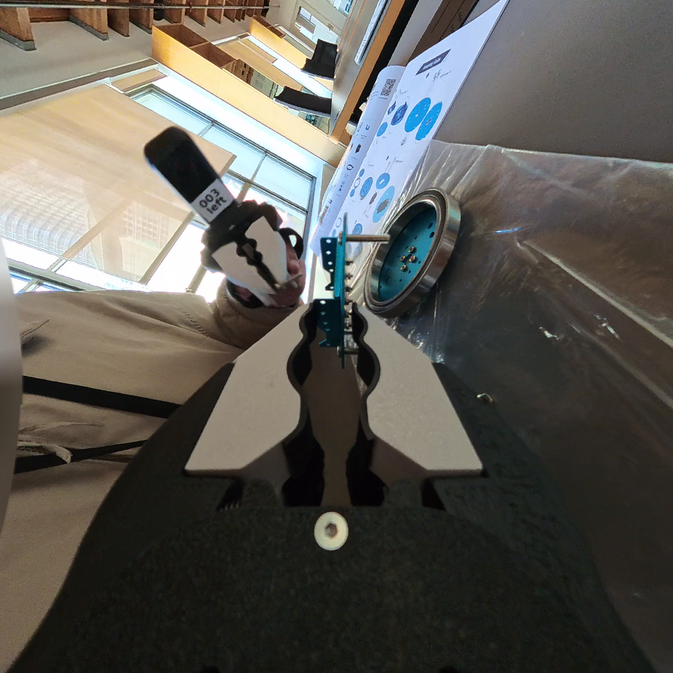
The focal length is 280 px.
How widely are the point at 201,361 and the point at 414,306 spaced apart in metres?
0.27

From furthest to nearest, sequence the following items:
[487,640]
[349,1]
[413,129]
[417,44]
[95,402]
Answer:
1. [349,1]
2. [417,44]
3. [413,129]
4. [95,402]
5. [487,640]

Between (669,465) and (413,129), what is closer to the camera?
(669,465)

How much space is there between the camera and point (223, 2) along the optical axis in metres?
4.74

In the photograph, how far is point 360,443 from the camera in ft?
0.64

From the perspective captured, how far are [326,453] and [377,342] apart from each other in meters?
0.17

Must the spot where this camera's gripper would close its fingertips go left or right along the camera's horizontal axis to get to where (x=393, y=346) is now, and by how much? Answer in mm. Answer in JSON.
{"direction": "right", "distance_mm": 22}

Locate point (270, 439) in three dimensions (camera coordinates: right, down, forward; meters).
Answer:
(-0.016, 0.025, 0.070)

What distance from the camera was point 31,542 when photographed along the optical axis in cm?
19.6

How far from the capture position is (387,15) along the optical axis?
726mm

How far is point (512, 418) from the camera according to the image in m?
0.11

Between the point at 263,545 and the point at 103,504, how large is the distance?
36 millimetres

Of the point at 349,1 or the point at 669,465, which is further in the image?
the point at 349,1

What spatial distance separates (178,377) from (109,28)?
5.63 m

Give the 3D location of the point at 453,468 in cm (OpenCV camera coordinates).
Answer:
(2.6, 3.0, 6.4)

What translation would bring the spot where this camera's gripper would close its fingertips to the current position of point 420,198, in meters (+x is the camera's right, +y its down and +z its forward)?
(0.061, -0.084, 0.050)

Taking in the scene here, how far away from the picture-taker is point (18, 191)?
176.2cm

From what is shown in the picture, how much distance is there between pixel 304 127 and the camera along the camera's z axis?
4.07 metres

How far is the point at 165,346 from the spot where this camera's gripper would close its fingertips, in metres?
0.28

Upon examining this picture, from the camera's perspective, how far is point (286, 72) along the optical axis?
4823mm

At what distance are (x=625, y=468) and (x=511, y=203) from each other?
0.12 m

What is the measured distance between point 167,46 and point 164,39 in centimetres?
6.6

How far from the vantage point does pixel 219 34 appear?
15.218ft

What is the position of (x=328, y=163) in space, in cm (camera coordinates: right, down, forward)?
(-13.0, -271.8, 444.6)

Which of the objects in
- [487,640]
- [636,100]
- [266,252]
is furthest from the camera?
[266,252]

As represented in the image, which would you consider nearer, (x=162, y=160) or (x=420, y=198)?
(x=420, y=198)

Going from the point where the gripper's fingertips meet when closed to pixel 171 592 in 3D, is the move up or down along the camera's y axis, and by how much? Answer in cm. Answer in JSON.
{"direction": "down", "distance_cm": 5.4}
